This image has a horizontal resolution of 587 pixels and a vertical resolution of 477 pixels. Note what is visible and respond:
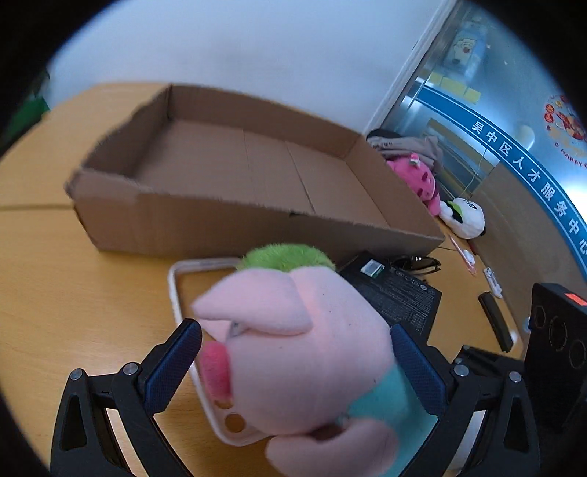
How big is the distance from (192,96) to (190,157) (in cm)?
15.9

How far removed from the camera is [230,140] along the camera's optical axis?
1.176ft

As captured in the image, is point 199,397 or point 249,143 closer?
point 199,397

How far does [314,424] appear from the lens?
0.266ft

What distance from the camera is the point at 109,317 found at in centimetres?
13.1

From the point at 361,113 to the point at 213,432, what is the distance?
4.022ft

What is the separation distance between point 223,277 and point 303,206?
0.165 m

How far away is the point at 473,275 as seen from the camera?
0.465 m

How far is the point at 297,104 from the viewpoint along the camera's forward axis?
33.52 inches

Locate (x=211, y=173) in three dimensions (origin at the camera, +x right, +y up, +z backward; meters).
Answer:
(-0.111, 0.107, -0.279)

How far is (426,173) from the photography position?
1.673 feet

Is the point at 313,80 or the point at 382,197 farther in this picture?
the point at 313,80

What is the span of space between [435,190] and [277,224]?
59.0 cm

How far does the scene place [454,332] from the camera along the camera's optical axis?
11.03 inches

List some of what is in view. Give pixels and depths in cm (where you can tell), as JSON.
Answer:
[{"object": "white phone case", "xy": [183, 293], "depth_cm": 17.0}, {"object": "wooden table", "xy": [73, 286]}]

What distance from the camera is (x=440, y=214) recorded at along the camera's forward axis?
0.583 m

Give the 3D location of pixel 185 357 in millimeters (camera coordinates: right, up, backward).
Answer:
(-51, -50, -90)

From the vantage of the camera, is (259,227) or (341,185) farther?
(341,185)
